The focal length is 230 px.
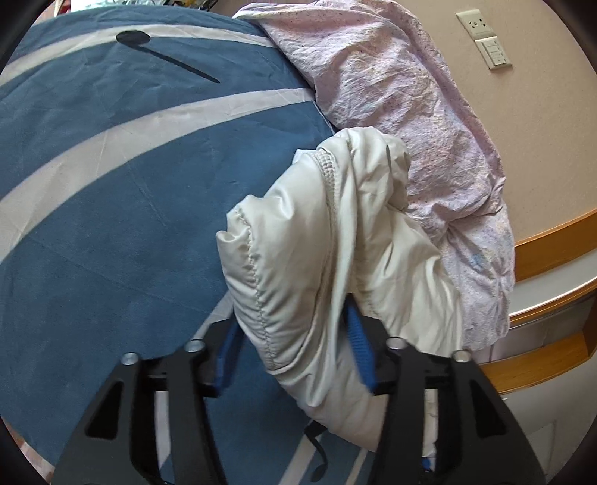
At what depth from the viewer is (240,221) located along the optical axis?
95 mm

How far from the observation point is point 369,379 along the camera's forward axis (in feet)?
0.217

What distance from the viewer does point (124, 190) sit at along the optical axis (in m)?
0.095

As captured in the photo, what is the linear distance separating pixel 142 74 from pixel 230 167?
11.2 centimetres

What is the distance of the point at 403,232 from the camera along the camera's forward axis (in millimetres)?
153

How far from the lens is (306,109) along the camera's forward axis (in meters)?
0.308

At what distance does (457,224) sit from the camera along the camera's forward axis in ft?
1.518

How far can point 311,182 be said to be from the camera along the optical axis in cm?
11.4

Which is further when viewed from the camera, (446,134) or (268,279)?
(446,134)

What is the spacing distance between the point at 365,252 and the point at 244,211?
0.255 feet

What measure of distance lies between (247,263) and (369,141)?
113 millimetres

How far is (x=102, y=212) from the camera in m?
0.083

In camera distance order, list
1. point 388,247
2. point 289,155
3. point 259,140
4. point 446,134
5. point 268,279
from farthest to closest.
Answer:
point 446,134, point 289,155, point 259,140, point 388,247, point 268,279

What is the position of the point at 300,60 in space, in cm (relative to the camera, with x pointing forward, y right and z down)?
(29.4, 0.5, -30.2)

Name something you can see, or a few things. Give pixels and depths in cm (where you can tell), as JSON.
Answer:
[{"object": "wooden headboard ledge", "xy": [552, 239]}, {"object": "crumpled pink quilt", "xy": [403, 112], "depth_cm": 32.1}, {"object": "cream puffer jacket", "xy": [321, 254], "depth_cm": 10.9}]

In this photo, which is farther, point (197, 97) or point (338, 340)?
point (197, 97)

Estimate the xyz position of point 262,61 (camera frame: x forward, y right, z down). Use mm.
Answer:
(255, -51, -265)

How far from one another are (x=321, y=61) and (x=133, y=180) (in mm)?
346
